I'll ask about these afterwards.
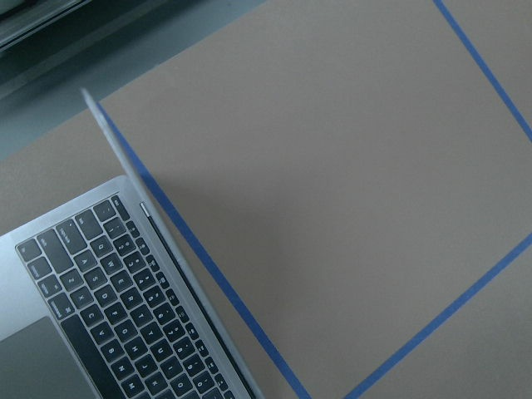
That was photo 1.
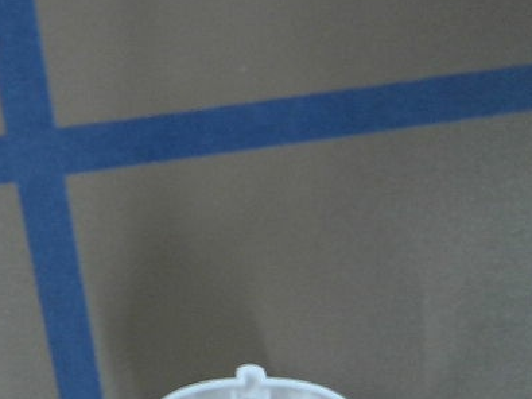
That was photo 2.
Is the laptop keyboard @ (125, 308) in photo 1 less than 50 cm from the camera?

yes

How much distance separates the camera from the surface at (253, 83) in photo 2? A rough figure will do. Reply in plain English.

About 14 cm from the camera.

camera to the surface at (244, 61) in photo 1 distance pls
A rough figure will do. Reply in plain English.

It's 41 cm away.

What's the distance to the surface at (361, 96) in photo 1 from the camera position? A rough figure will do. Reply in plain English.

Its depth is about 43 cm.

